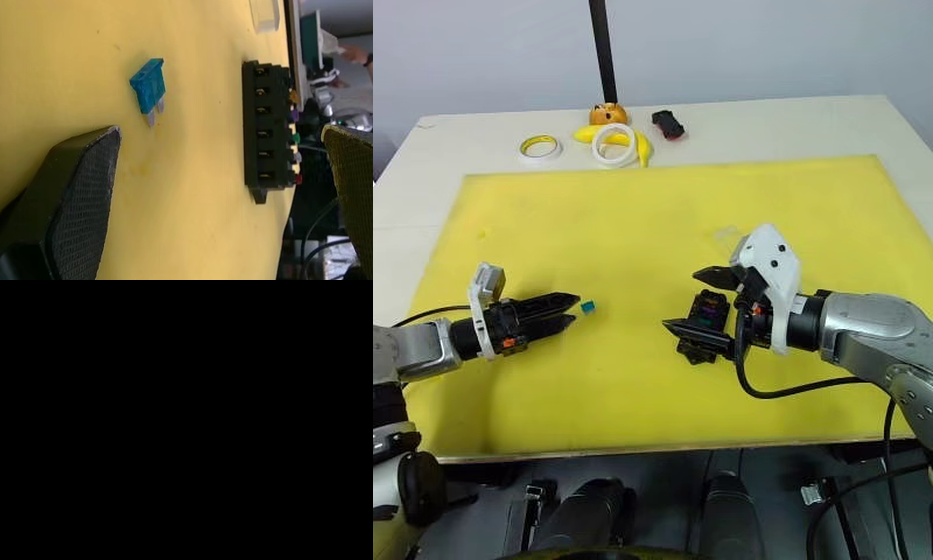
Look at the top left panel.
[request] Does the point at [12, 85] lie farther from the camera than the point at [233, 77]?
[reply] No
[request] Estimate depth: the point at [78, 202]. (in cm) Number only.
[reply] 7.0
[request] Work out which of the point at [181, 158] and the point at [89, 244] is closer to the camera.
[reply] point at [89, 244]
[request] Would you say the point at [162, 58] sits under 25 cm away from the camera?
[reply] Yes
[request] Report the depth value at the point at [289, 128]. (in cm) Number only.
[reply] 26.4
